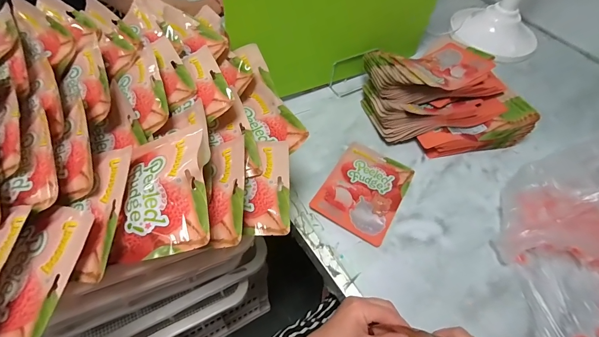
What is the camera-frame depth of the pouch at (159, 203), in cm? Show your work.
Edge pixels: (162, 136), (162, 257)
Physical span parallel to the image plane ≈ 14.2 cm
Apparent span = 257 − 136 = 121 px
Focal length ≈ 320 px
Depth = focal length × physical span / apparent span = 320 × 14.2 / 121 = 37.6 cm
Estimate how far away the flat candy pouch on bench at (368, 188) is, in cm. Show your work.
Edge pixels: (379, 154), (342, 227)
Physical span parallel to the image plane ≈ 17.4 cm
Apparent span = √((379 − 342)² + (227 − 154)²) = 82 px
Depth = focal length × physical span / apparent span = 320 × 17.4 / 82 = 67.9 cm
